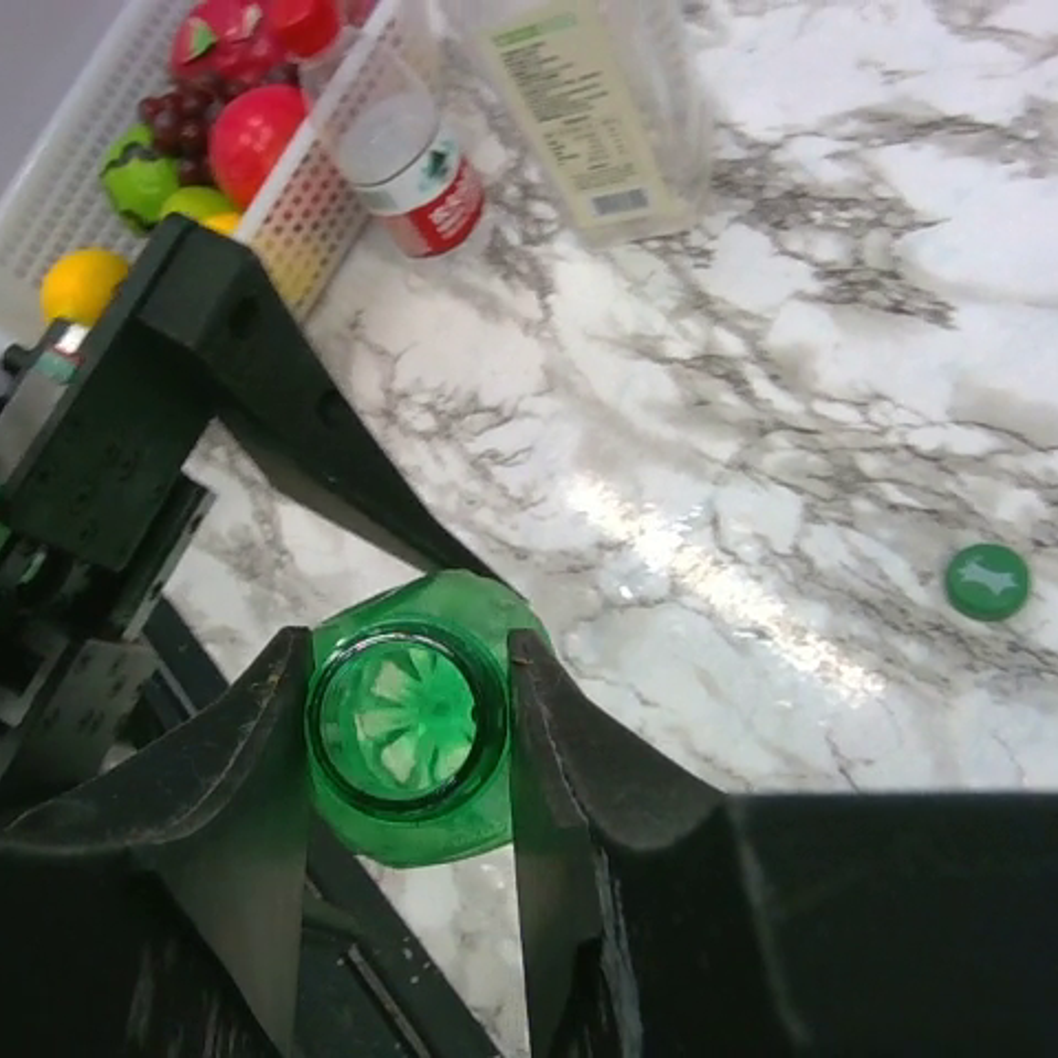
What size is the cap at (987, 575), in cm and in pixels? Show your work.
Physical size ≈ 3.1 cm
Edges: (987, 543), (987, 620)
Apparent size = 620 − 543 = 77 px
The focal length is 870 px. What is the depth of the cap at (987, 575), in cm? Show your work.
Depth = focal length × physical size / apparent size = 870 × 3.1 / 77 = 35.0 cm
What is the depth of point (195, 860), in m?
0.070
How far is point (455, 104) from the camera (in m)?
0.583
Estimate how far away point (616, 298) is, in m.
0.474
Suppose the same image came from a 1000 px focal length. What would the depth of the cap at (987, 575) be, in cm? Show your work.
Depth = focal length × physical size / apparent size = 1000 × 3.1 / 77 = 40.3 cm
